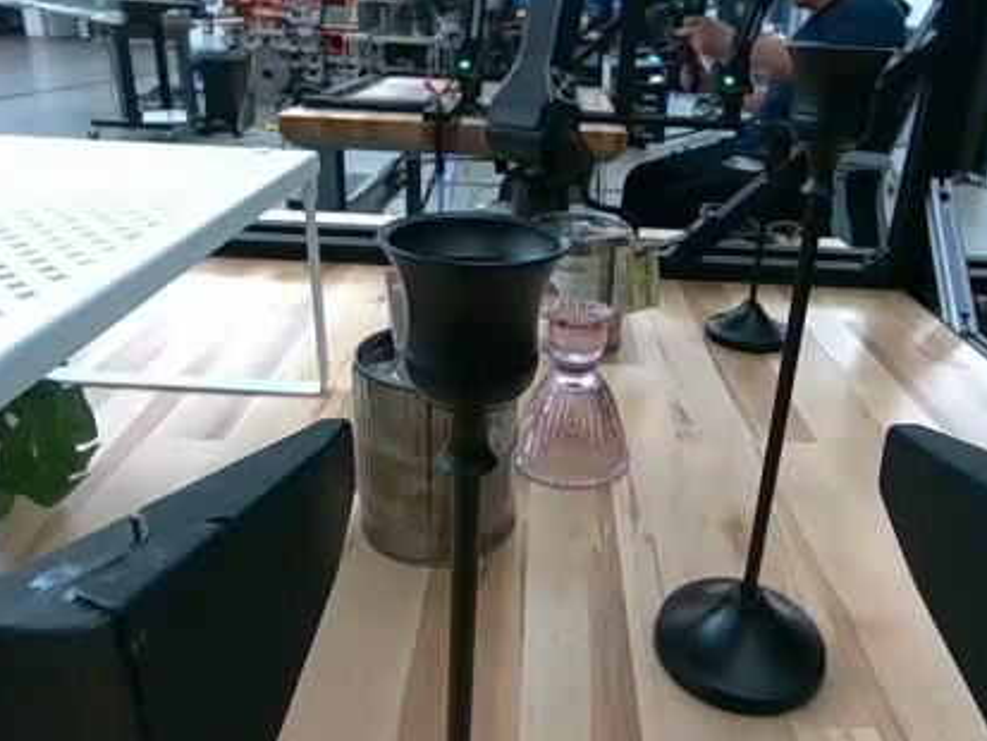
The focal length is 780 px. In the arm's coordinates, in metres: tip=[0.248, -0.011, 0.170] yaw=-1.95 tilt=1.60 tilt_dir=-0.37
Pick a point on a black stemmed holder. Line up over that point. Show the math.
Black stemmed holder: pixel (737, 639)
Spot straight below the gripper: below the image
Gap right in the image ≈ 0.069 m
Gap up in the image ≈ 0.152 m
Image right, in the arm's axes = (cos(yaw), sin(yaw)) = (cos(-1.95), sin(-1.95)) = (-0.370, -0.929)
Image up, in the arm's axes = (-sin(yaw), cos(yaw)) = (0.929, -0.370)
Move = gap right × image right + gap up × image up = 0.069 × (-0.370, -0.929) + 0.152 × (0.929, -0.370) = (0.116, -0.120) m
Goal = tip + move = (0.248, -0.011) + (0.116, -0.120) = (0.364, -0.131) m
Distance to move = √(0.116² + (-0.120)²) = 0.167 m
Lined up to begin with (within 0.02 m)? 0.167 ≥ 0.02, so no
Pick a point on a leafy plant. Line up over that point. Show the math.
Leafy plant: pixel (37, 438)
Spot straight below the gripper: below the image
Gap right in the image ≈ -0.221 m
Gap up in the image ≈ 0.190 m
Image right, in the arm's axes = (cos(yaw), sin(yaw)) = (cos(-1.95), sin(-1.95)) = (-0.370, -0.929)
Image up, in the arm's axes = (-sin(yaw), cos(yaw)) = (0.929, -0.370)
Move = gap right × image right + gap up × image up = -0.221 × (-0.370, -0.929) + 0.190 × (0.929, -0.370) = (0.258, 0.135) m
Goal = tip + move = (0.248, -0.011) + (0.258, 0.135) = (0.506, 0.124) m
Distance to move = √(0.258² + 0.135²) = 0.291 m
Lined up to begin with (within 0.02 m)? 0.291 ≥ 0.02, so no
